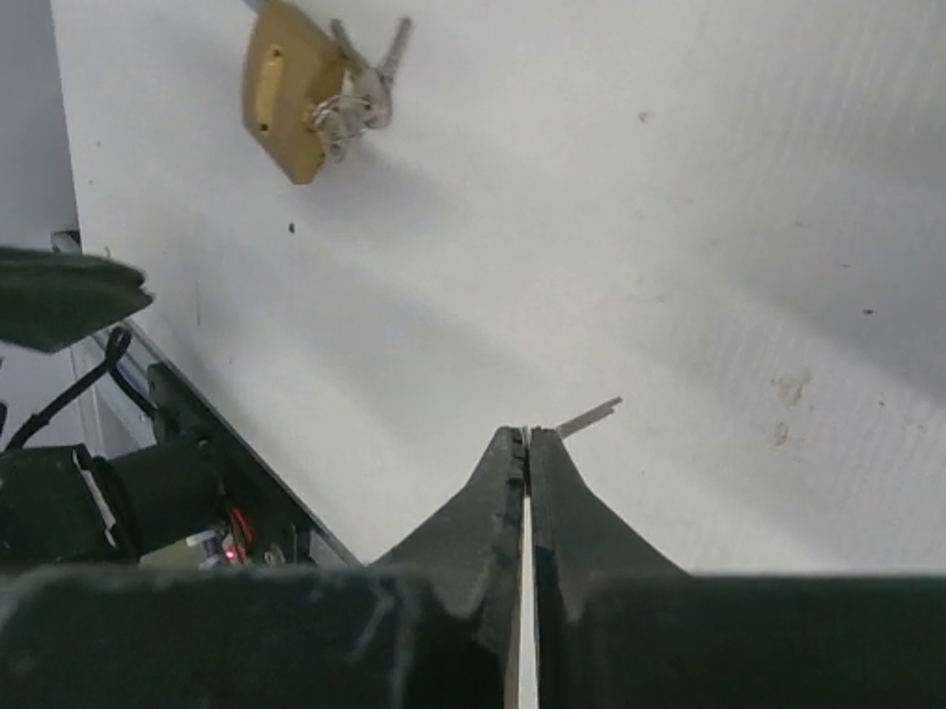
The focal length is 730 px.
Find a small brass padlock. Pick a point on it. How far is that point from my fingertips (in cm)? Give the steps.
Where the fingertips would meet: at (529, 445), depth: about 14.9 cm
Small brass padlock: at (295, 69), depth: about 27.4 cm
Forward = object depth - fingertip depth = 27.4 - 14.9 = 12.5 cm
Right of the fingertips: about -9.0 cm
Down from the fingertips: about -12.8 cm
Distance = sqrt(forward^2 + right^2 + down^2) = sqrt(12.5^2 + (-9.0)^2 + (-12.8)^2) = 20.0 cm
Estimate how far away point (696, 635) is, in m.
0.033
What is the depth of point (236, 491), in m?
0.450
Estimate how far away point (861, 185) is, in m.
0.159
